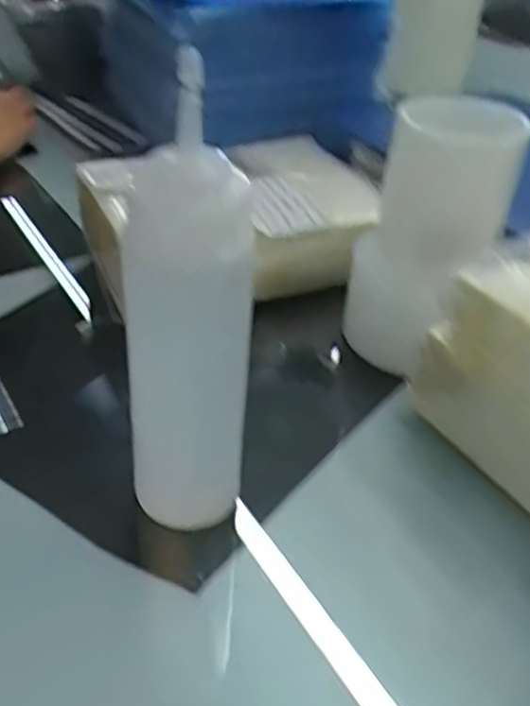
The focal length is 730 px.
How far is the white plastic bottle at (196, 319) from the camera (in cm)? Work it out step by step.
Edges: (187, 45), (187, 531)
Real size ≈ 24.3 cm
Size in pixels = 531 − 45 = 486 px
Distance = focal length × real size / size in pixels = 730 × 24.3 / 486 = 36.5 cm
